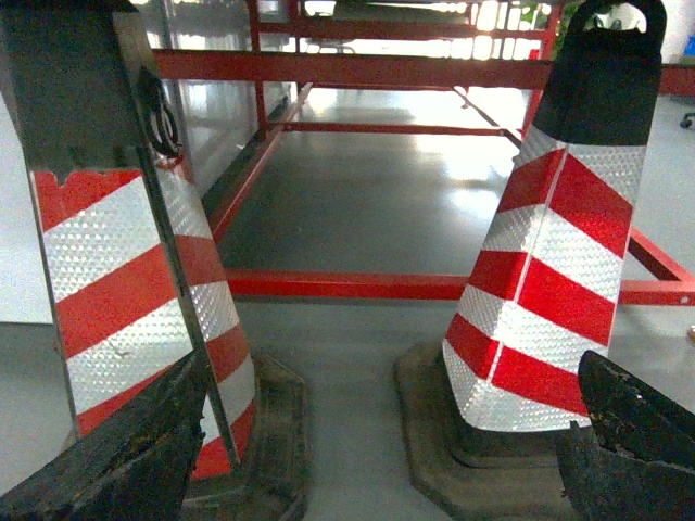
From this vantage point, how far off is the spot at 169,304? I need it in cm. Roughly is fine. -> 42 cm
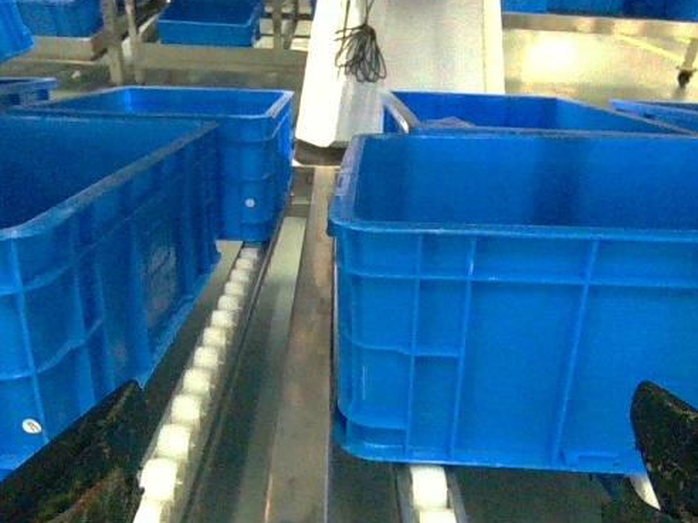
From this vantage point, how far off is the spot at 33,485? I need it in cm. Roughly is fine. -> 7 cm
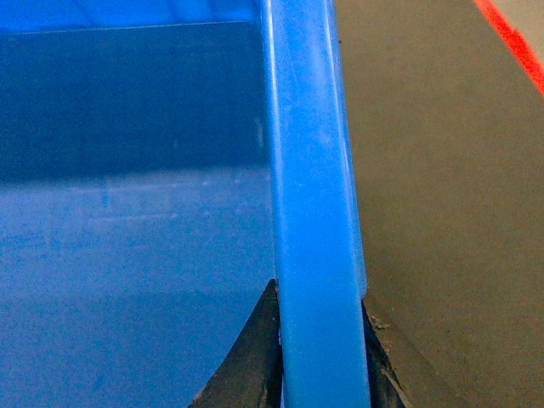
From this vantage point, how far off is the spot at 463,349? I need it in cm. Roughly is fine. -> 31 cm
